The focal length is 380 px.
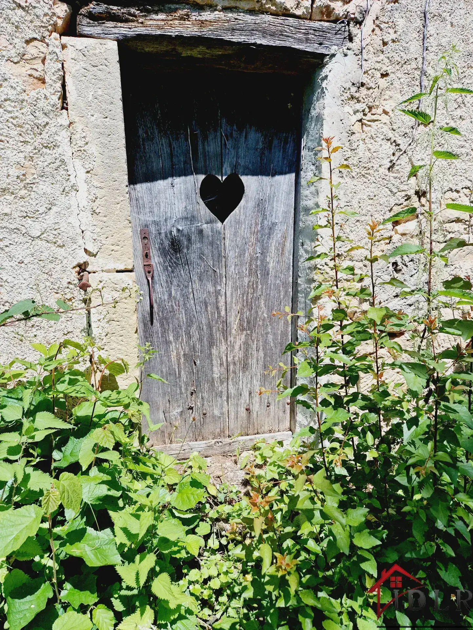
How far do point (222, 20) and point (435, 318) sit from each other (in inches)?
63.5

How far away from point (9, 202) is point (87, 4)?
917 mm

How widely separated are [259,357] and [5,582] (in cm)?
158

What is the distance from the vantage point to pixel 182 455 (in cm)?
231

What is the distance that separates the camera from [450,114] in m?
2.13

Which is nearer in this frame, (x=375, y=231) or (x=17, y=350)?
(x=375, y=231)

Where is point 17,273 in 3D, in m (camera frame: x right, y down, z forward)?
(-0.96, -0.18, 1.65)

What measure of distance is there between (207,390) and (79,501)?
1.18 meters

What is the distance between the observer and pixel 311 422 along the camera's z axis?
7.37 feet

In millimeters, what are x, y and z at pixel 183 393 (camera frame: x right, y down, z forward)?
(-321, 479, 2279)

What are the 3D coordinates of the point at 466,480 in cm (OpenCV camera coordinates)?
(86, 62, 141)

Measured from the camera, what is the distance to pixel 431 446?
1177 mm

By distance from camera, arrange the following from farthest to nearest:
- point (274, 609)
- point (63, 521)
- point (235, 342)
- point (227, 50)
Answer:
point (235, 342), point (227, 50), point (63, 521), point (274, 609)

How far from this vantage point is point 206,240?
216 cm

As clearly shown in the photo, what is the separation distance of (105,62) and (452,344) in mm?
2441

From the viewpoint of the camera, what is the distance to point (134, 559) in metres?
1.39

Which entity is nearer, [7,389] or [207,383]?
[7,389]

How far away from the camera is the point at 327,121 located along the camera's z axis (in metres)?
1.94

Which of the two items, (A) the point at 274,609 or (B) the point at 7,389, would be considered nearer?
(A) the point at 274,609

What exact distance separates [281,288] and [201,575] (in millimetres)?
1547

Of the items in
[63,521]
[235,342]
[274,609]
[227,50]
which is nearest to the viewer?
[274,609]

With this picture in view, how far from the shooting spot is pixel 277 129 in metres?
2.14

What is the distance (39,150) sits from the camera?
1.61 meters
